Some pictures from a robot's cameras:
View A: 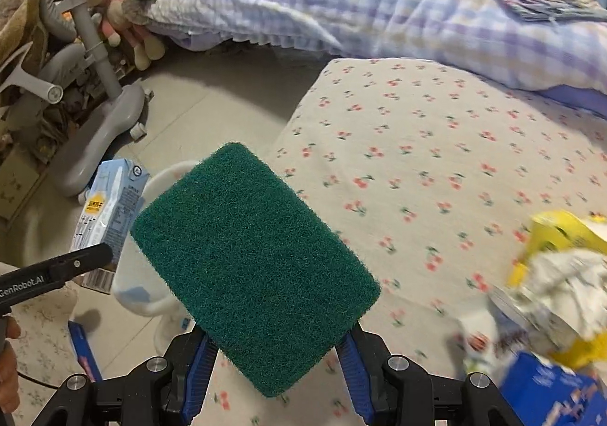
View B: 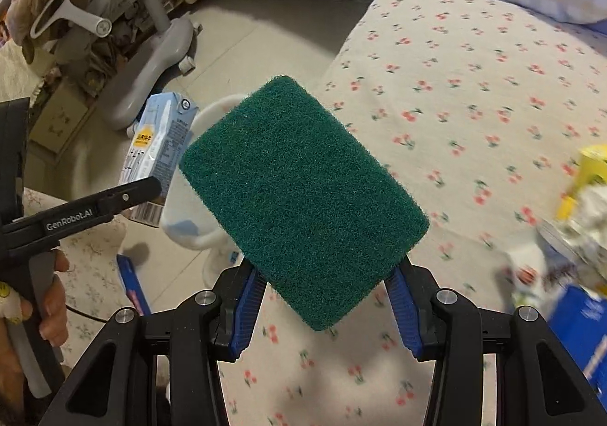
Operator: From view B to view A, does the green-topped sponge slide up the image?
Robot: no
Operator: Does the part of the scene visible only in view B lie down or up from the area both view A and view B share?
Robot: down
